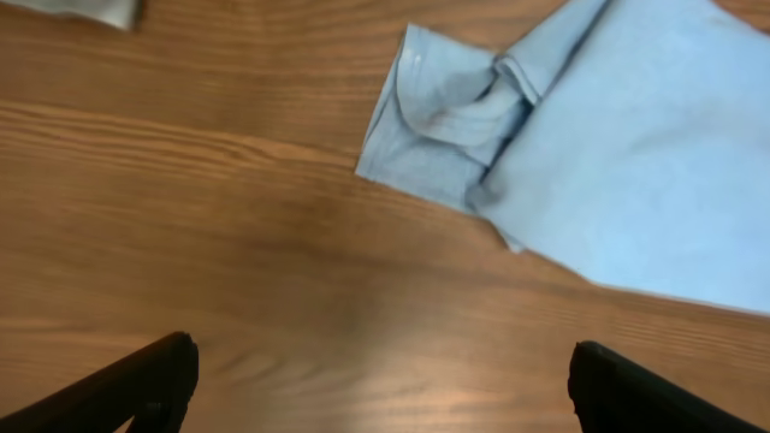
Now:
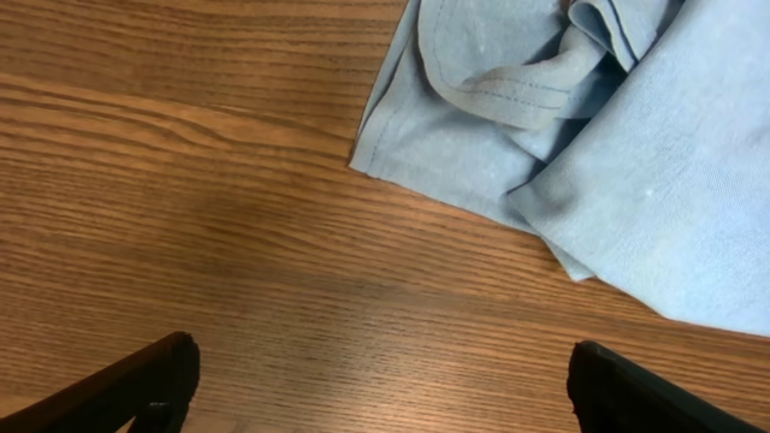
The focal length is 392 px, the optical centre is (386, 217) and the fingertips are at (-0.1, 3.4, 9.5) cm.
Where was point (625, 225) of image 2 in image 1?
[545, 209]
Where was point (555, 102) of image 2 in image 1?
[484, 127]
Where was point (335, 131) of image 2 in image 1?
[345, 151]
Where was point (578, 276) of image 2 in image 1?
[516, 248]
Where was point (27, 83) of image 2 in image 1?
[152, 125]
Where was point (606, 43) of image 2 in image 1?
[520, 88]
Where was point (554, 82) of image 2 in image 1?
[481, 115]
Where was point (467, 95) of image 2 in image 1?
[426, 125]
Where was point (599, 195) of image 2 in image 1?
[524, 189]
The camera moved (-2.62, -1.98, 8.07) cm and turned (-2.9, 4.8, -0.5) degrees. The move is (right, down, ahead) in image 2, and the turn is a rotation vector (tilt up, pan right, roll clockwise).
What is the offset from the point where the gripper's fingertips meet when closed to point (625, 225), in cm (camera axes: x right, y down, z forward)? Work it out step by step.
Match in image 1: (545, 209)
Lens distortion: small
With the camera's turn undone = (545, 209) rotated by (2.9, -4.8, 0.5) degrees = (508, 191)
Disparity in x = 508 - 625 = -117 px
Pixels from centre = 508 - 386 = 122 px
Depth = (focal length × move right - pixels from centre × move ahead) / disparity = (392 × (-2.62) - 122 × 8.07) / (-117) = (-1027.04 - 984.54) / (-117) = -2011.58 / (-117) = 17.2 cm
Right of the camera = (x - centre x) × depth / focal length = (625 - 386) × 17.2 / 392 = 10.5 cm
Down from the camera = (y - centre y) × depth / focal length = (225 - 217) × 17.2 / 392 = 0.4 cm
From the fingertips = (right, down, depth) - fingertips = (10.5, 0.4, 17.2) - (-0.1, 3.4, 9.5) = (10.6, -3.0, 7.7) cm
Between the fingers? no
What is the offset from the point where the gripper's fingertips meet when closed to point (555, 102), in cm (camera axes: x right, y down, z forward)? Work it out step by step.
Match in image 1: (484, 127)
Lens distortion: small
With the camera's turn undone = (484, 127) rotated by (2.9, -4.8, 0.5) degrees = (452, 108)
Disparity in x = 452 - 555 = -103 px
Pixels from centre = 452 - 386 = 66 px
Depth = (focal length × move right - pixels from centre × move ahead) / disparity = (392 × (-2.62) - 66 × 8.07) / (-103) = (-1027.04 - 532.62) / (-103) = -1559.66 / (-103) = 15.1 cm
Right of the camera = (x - centre x) × depth / focal length = (555 - 386) × 15.1 / 392 = 6.5 cm
Down from the camera = (y - centre y) × depth / focal length = (102 - 217) × 15.1 / 392 = -4.4 cm
From the fingertips = (right, down, depth) - fingertips = (6.5, -4.4, 15.1) - (-0.1, 3.4, 9.5) = (6.6, -7.8, 5.6) cm
Between the fingers? no
